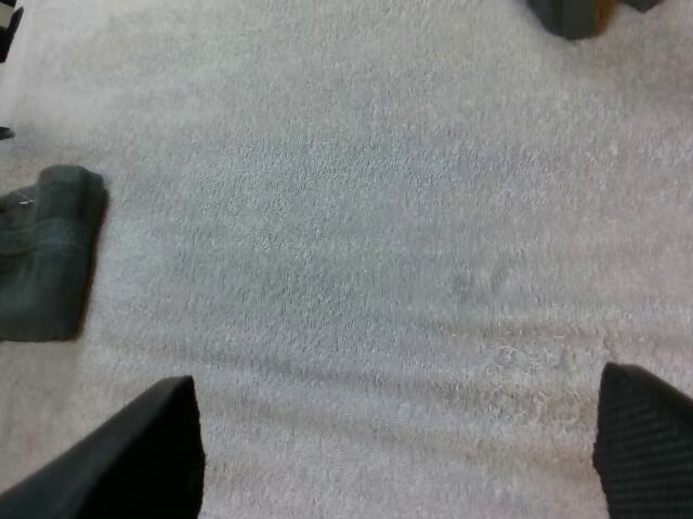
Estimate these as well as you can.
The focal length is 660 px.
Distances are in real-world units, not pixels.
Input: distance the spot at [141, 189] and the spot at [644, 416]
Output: About 0.519 m.
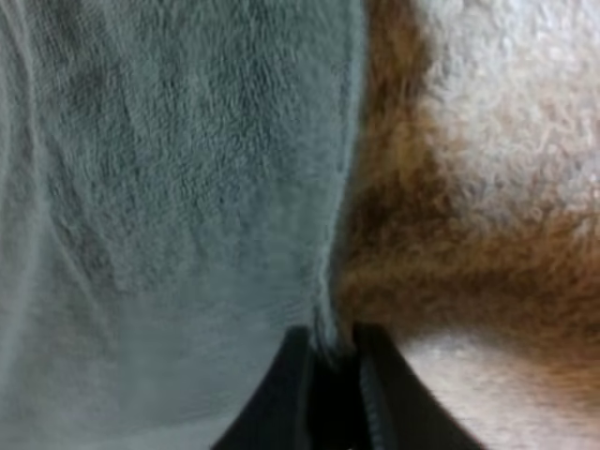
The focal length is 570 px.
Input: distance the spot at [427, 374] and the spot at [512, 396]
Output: About 0.017 m.
